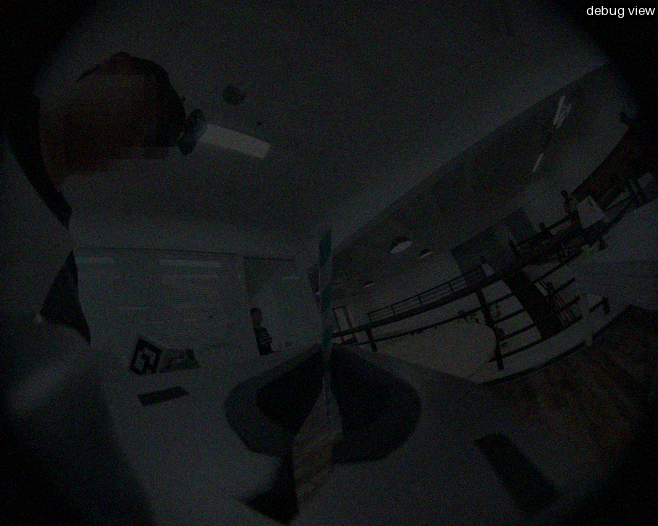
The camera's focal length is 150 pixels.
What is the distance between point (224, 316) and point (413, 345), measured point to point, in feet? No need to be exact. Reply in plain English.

That's roughly 6 ft.

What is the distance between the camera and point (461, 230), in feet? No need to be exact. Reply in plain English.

I'd estimate 17 ft.

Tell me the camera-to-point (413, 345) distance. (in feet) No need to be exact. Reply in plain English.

Around 4 ft.

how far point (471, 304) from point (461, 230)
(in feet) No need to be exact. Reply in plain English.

They're about 10 ft apart.

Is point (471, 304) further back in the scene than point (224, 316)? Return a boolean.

true

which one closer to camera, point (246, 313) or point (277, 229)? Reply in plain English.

Should be point (246, 313).

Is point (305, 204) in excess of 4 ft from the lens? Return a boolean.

true

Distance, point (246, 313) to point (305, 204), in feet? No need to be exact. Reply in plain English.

About 7 ft.

